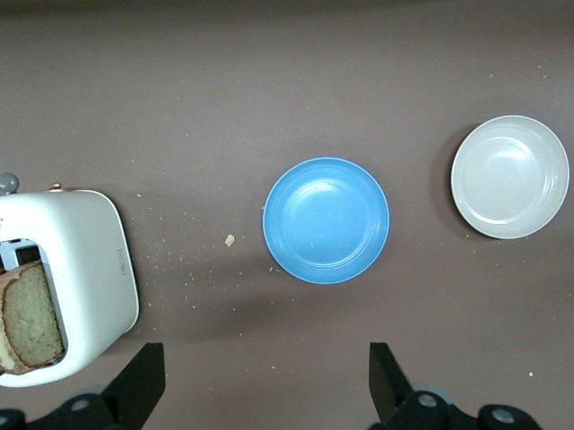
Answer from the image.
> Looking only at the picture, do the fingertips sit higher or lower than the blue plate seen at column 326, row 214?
lower
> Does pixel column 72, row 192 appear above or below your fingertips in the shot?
above
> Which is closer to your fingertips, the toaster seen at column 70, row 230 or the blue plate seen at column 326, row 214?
the toaster
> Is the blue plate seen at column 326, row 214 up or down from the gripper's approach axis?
up
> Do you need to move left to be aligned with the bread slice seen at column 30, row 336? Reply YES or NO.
YES
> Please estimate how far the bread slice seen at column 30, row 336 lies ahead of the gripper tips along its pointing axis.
about 0.184 meters
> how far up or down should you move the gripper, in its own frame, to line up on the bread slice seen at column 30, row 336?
down by 0.075 meters
